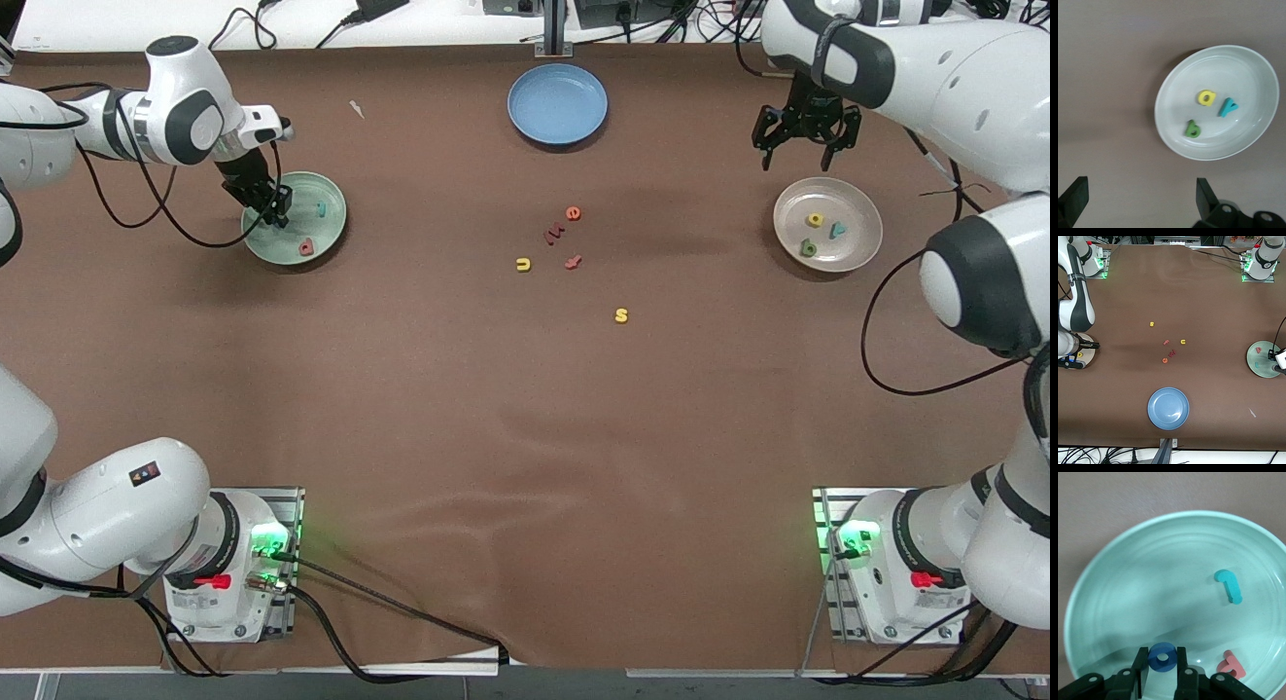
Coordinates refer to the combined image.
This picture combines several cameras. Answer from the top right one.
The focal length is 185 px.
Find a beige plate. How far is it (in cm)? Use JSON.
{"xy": [1249, 71], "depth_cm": 28.4}
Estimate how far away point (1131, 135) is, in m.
0.333
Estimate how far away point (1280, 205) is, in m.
0.446
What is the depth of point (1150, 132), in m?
0.332
